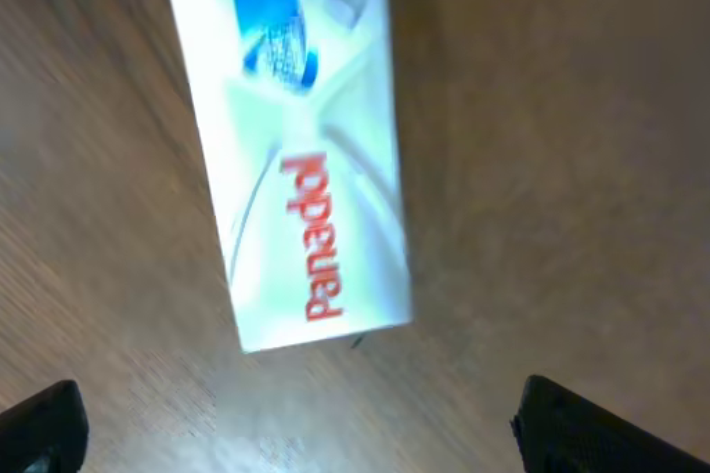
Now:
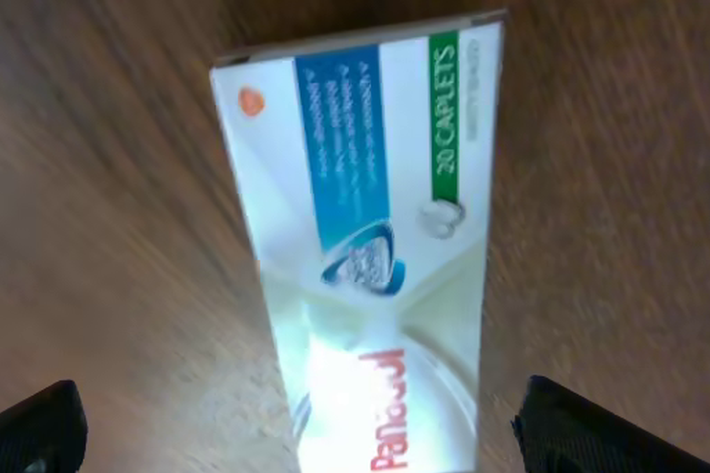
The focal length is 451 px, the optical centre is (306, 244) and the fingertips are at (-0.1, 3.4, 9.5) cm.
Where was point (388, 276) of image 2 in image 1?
[303, 67]
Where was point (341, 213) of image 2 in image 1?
out of view
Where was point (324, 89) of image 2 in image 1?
out of view
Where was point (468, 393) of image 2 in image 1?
[391, 213]
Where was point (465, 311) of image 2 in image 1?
[378, 111]
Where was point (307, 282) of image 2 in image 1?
[229, 71]
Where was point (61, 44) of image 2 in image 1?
out of view
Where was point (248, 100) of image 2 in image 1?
out of view
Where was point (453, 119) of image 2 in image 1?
out of view
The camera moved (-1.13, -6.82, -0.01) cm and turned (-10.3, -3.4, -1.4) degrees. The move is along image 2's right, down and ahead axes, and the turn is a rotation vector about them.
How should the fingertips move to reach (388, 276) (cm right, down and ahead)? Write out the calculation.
Same point in image 1: (303, 67)
Lens distortion: small
Without the rotation = (303, 67) rotated by (10.3, 3.4, 1.4) degrees = (337, -35)
Parallax in y = -35 − 276 = -311 px
Pixels from centre = -35 − 244 = -279 px
Depth = (focal length × move down − pixels from centre × move ahead) ÷ parallax = (451 × (-6.82) − (-279) × (-0.01)) ÷ (-311) = (-3075.82 − 2.79) ÷ (-311) = -3078.61 ÷ (-311) = 9.9 cm
Right of the camera = (x − centre x) × depth ÷ focal length = (388 − 306) × 9.9 ÷ 451 = 1.8 cm
Down from the camera = (y − centre y) × depth ÷ focal length = (276 − 244) × 9.9 ÷ 451 = 0.7 cm
Offset = (right, down, depth) − fingertips = (1.8, 0.7, 9.9) − (-0.1, 3.4, 9.5) = (1.9, -2.7, 0.4) cm
Between the fingers? no
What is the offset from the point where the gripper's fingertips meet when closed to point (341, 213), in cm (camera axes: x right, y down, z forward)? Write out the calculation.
Same point in image 1: out of view, so can't triangulate
Estimated depth ≈ 9.1 cm
Right of the camera = (x − centre x) × depth ÷ focal length = (341 − 306) × 9.1 ÷ 451 = 0.7 cm
Down from the camera = (y − centre y) × depth ÷ focal length = (213 − 244) × 9.1 ÷ 451 = -0.6 cm
Offset = (right, down, depth) − fingertips = (0.7, -0.6, 9.1) − (-0.1, 3.4, 9.5) = (0.8, -4.0, -0.4) cm
Between the fingers? no
